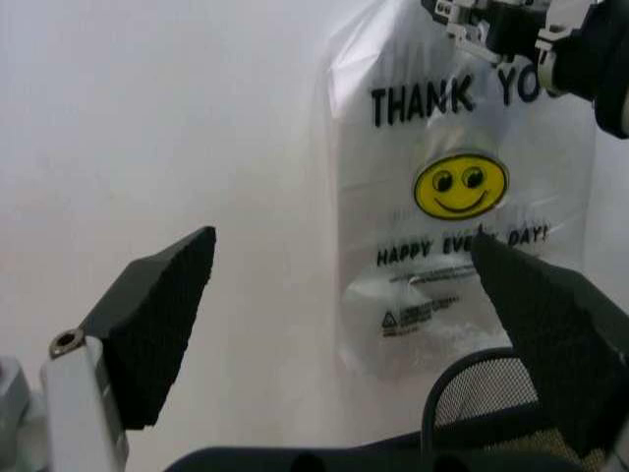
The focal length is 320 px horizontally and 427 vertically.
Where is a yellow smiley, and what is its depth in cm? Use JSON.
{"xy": [461, 186], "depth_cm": 38.5}
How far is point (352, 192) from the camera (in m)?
0.359
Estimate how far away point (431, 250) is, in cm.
40.1
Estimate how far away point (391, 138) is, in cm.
35.8
